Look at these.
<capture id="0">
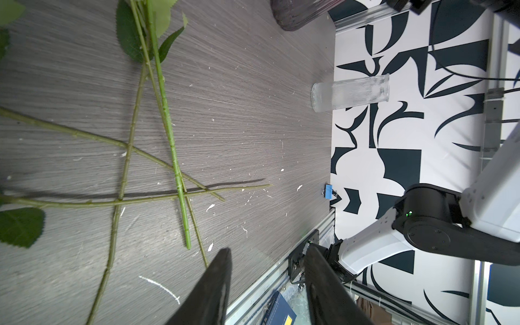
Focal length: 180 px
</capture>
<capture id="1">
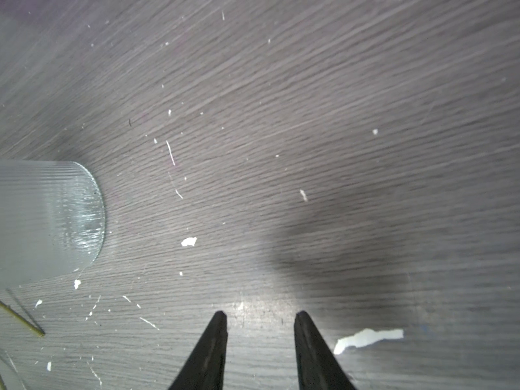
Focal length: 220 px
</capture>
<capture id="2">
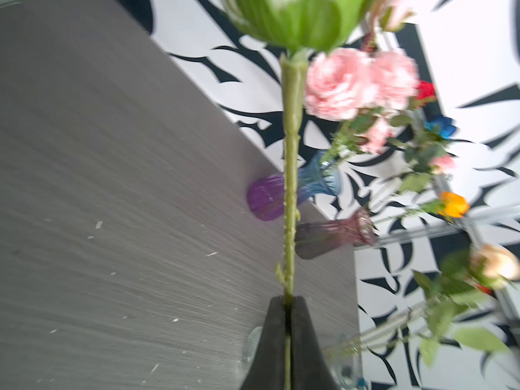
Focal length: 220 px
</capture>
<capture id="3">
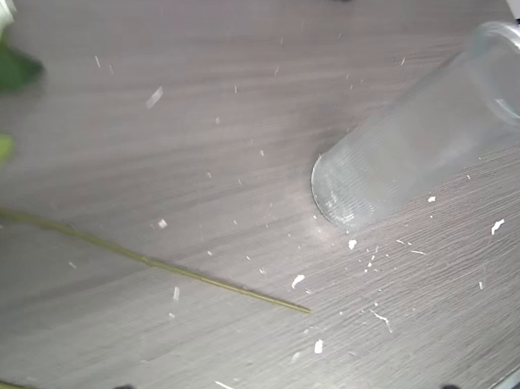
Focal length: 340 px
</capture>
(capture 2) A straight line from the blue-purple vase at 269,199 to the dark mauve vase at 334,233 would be 0.201 meters long.
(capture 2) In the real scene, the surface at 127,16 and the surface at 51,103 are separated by 0.266 meters, point to point.
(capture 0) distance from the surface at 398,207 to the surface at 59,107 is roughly 0.485 meters
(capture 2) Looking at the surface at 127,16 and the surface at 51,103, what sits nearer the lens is the surface at 51,103.
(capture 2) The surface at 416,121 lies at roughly 0.501 meters from the camera.
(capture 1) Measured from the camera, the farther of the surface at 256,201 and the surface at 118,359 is the surface at 118,359.
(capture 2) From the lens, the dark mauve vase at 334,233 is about 0.573 meters away.
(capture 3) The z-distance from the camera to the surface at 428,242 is 0.395 meters.
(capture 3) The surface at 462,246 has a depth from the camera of 0.410 meters.
